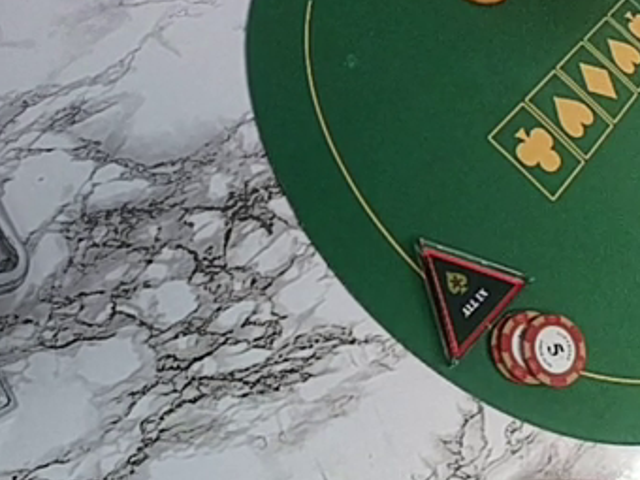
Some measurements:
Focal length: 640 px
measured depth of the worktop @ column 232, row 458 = 0.290 m
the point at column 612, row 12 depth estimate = 0.451 m
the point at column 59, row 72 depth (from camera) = 0.350 m
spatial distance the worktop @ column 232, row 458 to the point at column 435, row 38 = 0.288 m
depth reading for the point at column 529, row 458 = 0.314 m
